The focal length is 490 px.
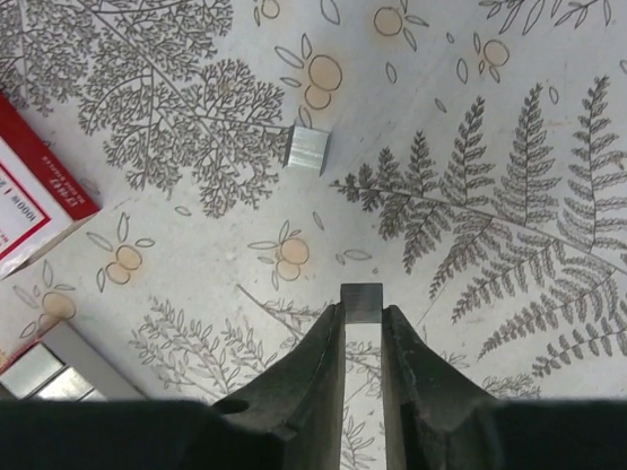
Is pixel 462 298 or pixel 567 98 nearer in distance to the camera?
pixel 567 98

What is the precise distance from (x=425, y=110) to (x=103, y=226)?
4.67 inches

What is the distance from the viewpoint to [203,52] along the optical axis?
15.8 centimetres

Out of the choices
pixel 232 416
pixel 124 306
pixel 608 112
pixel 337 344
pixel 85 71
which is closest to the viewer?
pixel 232 416

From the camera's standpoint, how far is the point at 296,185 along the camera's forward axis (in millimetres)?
166

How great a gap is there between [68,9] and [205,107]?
4.9cm

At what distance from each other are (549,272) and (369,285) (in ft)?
0.206

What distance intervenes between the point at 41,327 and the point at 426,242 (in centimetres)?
15.1

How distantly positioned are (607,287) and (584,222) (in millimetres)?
26

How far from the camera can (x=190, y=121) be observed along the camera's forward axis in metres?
0.165

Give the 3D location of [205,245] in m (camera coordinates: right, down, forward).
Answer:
(-0.038, 0.004, 0.178)

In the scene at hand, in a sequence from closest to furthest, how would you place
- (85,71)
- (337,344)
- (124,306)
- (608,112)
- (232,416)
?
(232,416)
(337,344)
(608,112)
(85,71)
(124,306)

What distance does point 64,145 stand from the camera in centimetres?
17.5

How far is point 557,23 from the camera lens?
13.9 centimetres

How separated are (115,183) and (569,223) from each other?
155 mm

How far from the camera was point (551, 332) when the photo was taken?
0.168 metres

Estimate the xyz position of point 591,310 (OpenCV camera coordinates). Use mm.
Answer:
(99, 27, 163)

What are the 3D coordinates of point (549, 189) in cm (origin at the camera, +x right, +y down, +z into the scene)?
(7.8, -1.5, 15.3)

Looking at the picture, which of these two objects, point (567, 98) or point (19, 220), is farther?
point (19, 220)

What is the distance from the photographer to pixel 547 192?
0.154 meters

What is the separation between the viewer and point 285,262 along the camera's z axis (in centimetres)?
17.5

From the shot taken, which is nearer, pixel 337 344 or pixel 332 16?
pixel 337 344

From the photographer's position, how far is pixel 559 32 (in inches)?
5.51
